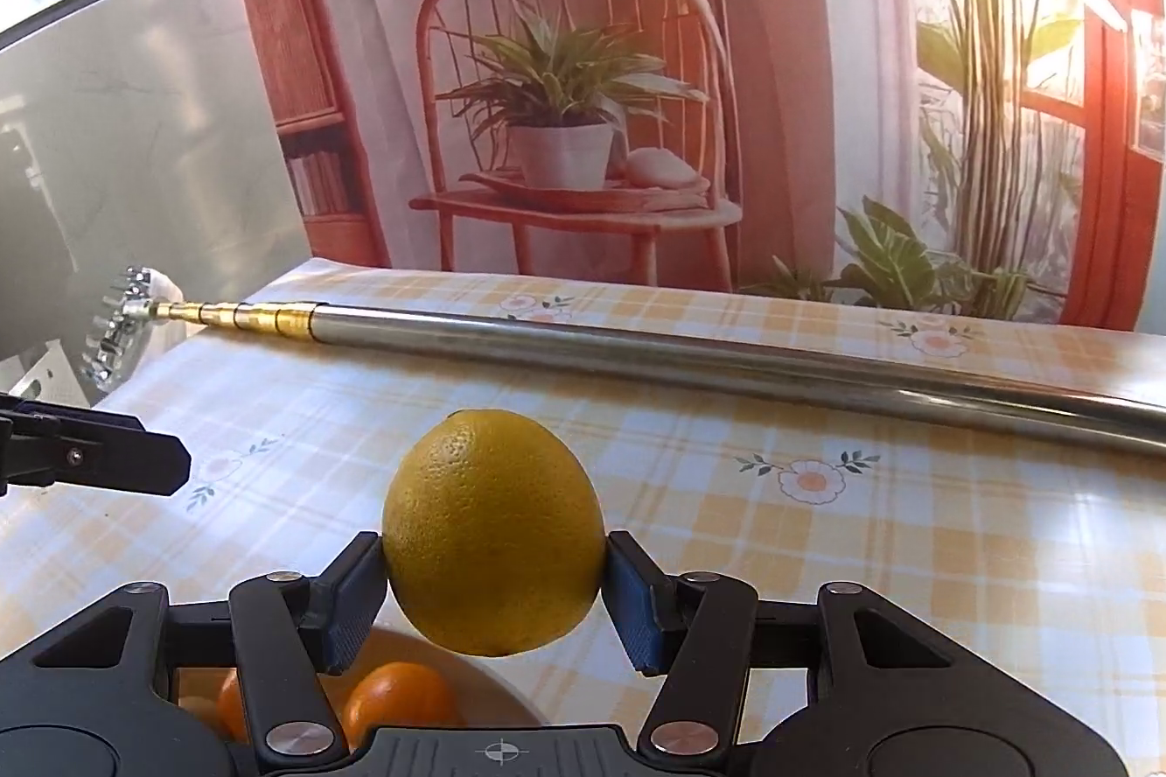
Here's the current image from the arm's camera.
The lemon is approximately 4.4 centimetres in width.
Of the oranges and the lemon, the shallower in depth is the lemon.
The bowl lies at roughly 18.4 centimetres from the camera.
